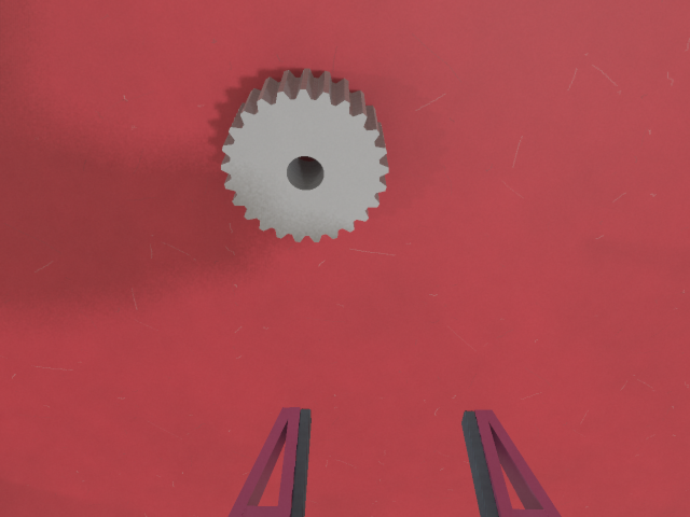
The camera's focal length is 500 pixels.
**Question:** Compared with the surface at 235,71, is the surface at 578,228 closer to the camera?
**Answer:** No

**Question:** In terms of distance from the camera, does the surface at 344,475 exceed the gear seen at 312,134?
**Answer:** Yes

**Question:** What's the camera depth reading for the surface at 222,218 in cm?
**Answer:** 20cm

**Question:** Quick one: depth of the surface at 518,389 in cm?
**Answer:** 26cm

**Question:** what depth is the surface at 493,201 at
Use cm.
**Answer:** 19cm

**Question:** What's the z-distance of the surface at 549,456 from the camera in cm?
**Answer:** 29cm

